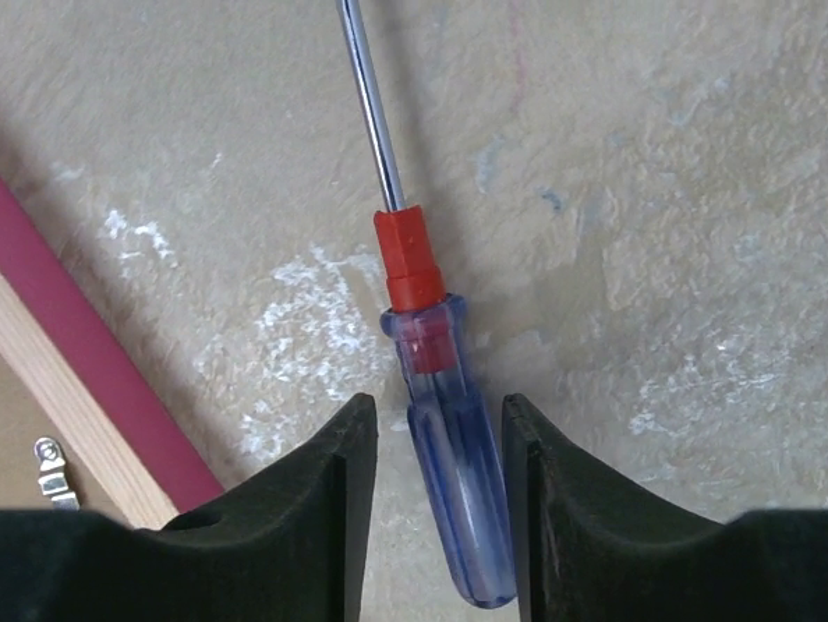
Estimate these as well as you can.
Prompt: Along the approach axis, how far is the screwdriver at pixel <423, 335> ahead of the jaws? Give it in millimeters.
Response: 6 millimeters.

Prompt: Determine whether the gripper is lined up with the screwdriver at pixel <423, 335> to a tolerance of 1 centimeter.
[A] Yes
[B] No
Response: [B] No

